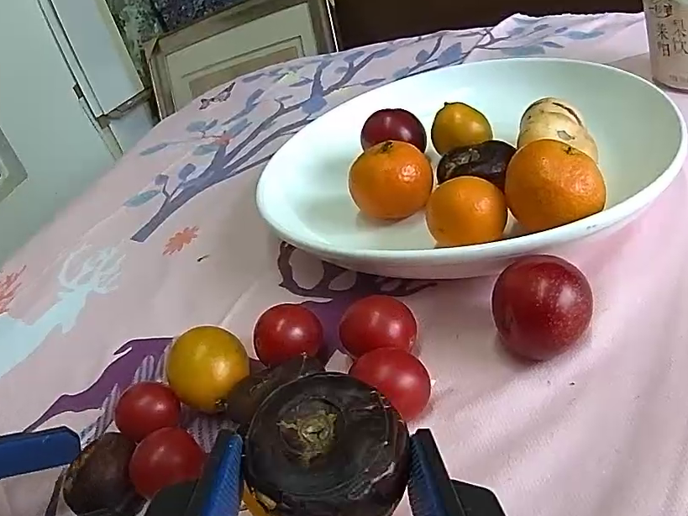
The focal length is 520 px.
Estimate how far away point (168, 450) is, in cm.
18.9
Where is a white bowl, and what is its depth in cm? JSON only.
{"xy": [307, 212], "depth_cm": 30.3}
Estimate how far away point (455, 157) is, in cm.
26.8
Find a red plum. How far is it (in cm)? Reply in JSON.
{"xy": [543, 308], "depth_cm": 16.9}
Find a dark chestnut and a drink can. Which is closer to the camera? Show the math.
Dark chestnut: at (324, 468), depth ≈ 11.2 cm
Drink can: at (683, 31), depth ≈ 27.0 cm
Comparison: 11.2 < 27.0
Answer: dark chestnut
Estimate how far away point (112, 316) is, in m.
0.327
